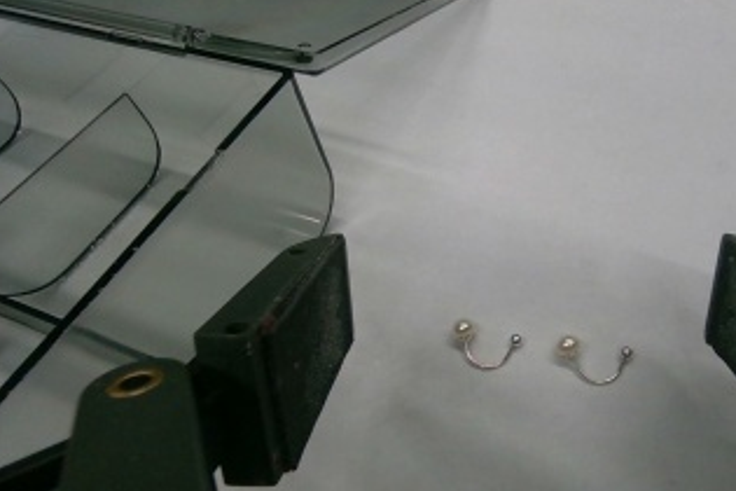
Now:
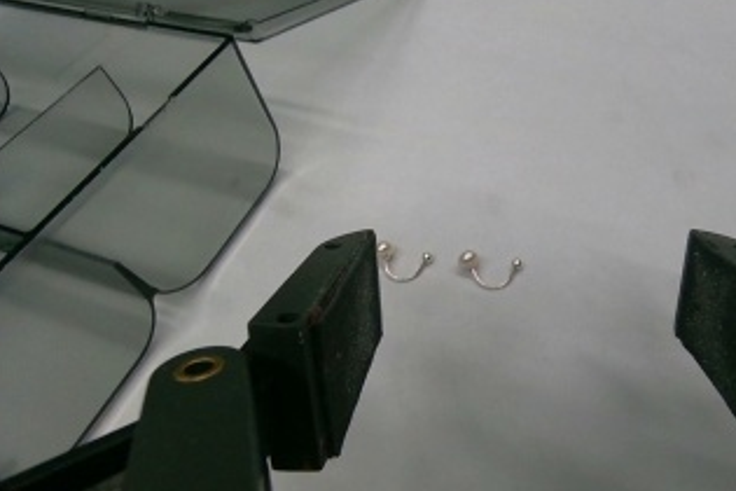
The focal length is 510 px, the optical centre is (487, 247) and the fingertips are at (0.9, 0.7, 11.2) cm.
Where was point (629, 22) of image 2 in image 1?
[726, 48]
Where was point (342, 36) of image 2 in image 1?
[395, 57]
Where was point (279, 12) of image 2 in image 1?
[340, 39]
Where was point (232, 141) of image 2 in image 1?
[283, 186]
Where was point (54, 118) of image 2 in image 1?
[77, 149]
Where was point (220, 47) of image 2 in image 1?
[278, 84]
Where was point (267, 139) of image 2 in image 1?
[320, 182]
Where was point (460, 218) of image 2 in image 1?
[552, 289]
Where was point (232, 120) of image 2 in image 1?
[286, 167]
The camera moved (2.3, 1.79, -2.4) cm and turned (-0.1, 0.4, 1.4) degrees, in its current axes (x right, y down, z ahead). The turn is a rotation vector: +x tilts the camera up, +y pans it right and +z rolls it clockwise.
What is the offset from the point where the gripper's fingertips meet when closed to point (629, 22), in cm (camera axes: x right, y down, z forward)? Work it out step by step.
Same point in image 1: (726, 48)
Lens distortion: small
Without the rotation = (726, 48) rotated by (0.1, -0.4, -1.4) degrees = (717, 42)
Shift in x = 717 - 629 = 88 px
Pixels from centre = 717 - 487 = 230 px
Depth = (focal length * move right - pixels from centre * move ahead) / shift = (510 * 2.3 - 230 * (-2.4)) / 88 = (1173 - (-552)) / 88 = 1725 / 88 = 19.6 cm
Right of the camera = (x - centre x) * depth / focal length = (629 - 487) * 19.6 / 510 = 5.5 cm
Down from the camera = (y - centre y) * depth / focal length = (22 - 247) * 19.6 / 510 = -8.6 cm
From the fingertips = (right, down, depth) - fingertips = (5.5, -8.6, 19.6) - (0.9, 0.7, 11.2) = (4.6, -9.3, 8.4) cm
Between the fingers? no
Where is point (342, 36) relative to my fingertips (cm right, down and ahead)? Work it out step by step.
Same point in image 1: (395, 57)
Lens distortion: small
Without the rotation = (395, 57) rotated by (0.1, -0.4, -1.4) degrees = (387, 58)
Shift in x = 387 - 342 = 45 px
Pixels from centre = 387 - 487 = -100 px
Depth = (focal length * move right - pixels from centre * move ahead) / shift = (510 * 2.3 - (-100) * (-2.4)) / 45 = (1173 - 240) / 45 = 933 / 45 = 20.7 cm
Right of the camera = (x - centre x) * depth / focal length = (342 - 487) * 20.7 / 510 = -5.9 cm
Down from the camera = (y - centre y) * depth / focal length = (36 - 247) * 20.7 / 510 = -8.6 cm
From the fingertips = (right, down, depth) - fingertips = (-5.9, -8.6, 20.7) - (0.9, 0.7, 11.2) = (-6.8, -9.3, 9.5) cm
Between the fingers? no
